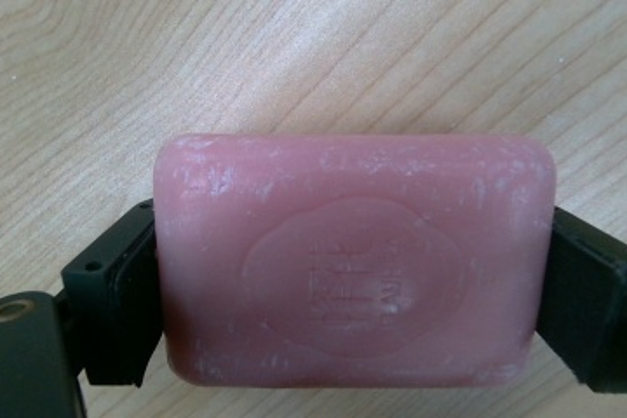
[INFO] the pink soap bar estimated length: 7 cm
